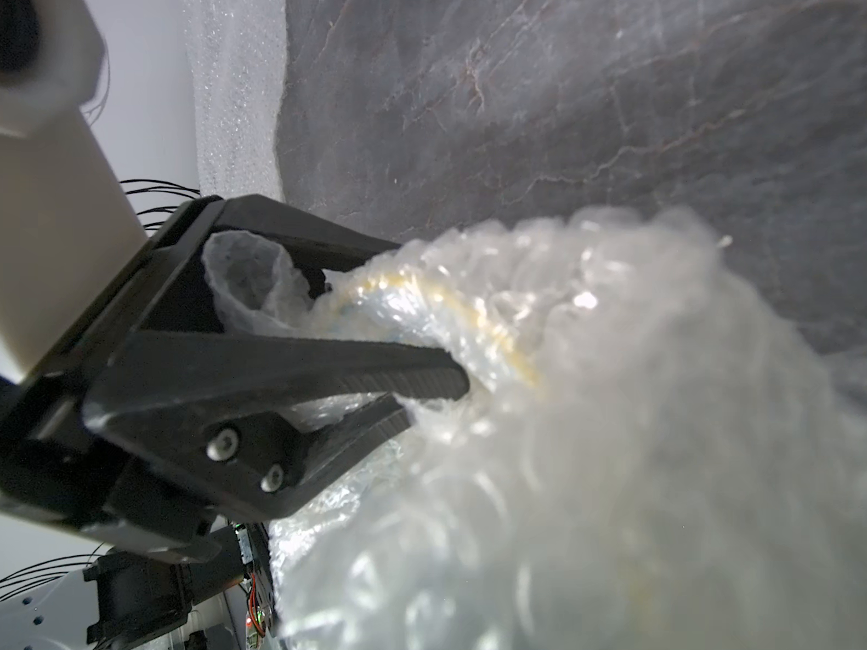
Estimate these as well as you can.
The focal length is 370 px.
fingertips to the bubble wrap @ column 233, row 30:
41 cm.
